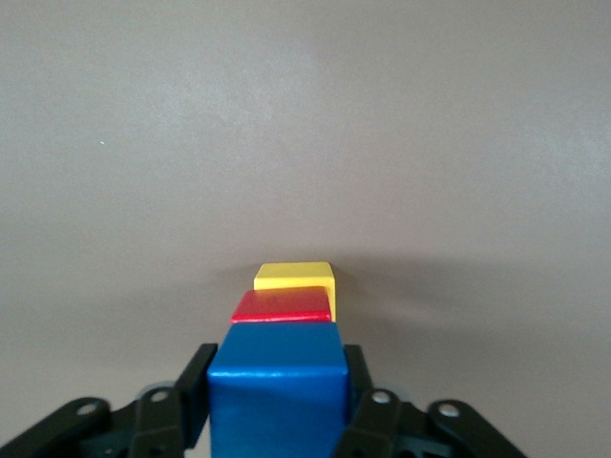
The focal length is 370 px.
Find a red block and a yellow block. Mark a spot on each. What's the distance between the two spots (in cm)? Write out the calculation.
Red block: at (287, 304), depth ≈ 19.2 cm
Yellow block: at (274, 276), depth ≈ 23.2 cm
Gap in the image plane ≈ 1.4 cm
Depth gap = 23.2 - 19.2 = 4.0 cm
Distance = sqrt(gap in the image plane^2 + depth gap^2) = sqrt(1.4^2 + 4.0^2) = 4.2 cm
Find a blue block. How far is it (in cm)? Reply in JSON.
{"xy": [277, 374], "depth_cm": 13.0}
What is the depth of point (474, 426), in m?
0.099
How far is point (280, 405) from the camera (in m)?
0.130
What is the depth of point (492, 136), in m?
0.265
